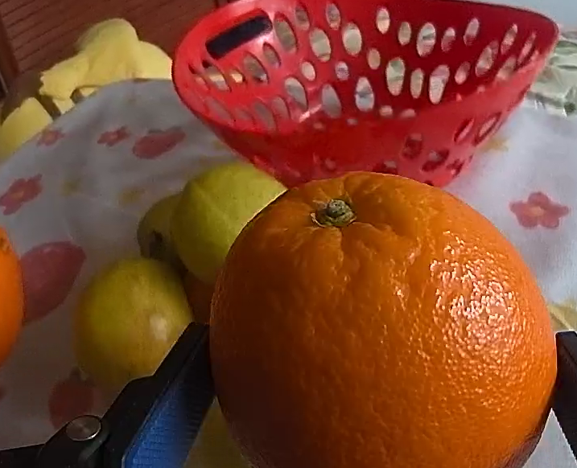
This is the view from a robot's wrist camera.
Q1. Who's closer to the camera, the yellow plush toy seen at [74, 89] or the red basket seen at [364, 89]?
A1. Going with the red basket.

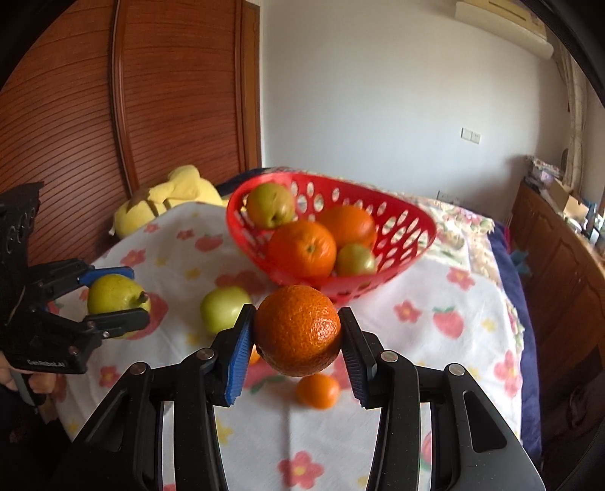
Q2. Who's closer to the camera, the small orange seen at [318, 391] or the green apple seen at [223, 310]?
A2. Going with the small orange.

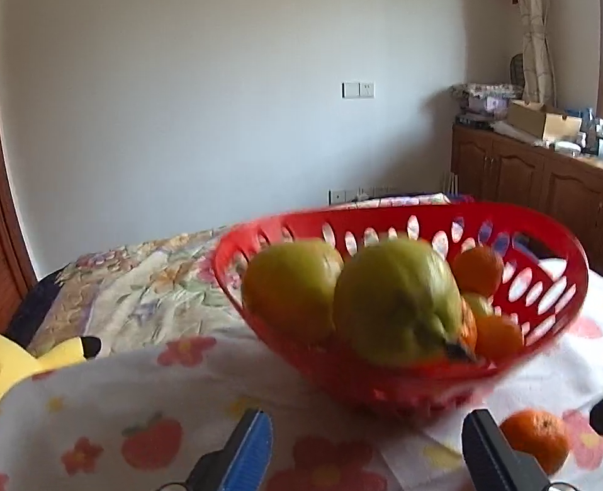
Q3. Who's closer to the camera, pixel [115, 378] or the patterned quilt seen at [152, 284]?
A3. Going with pixel [115, 378].

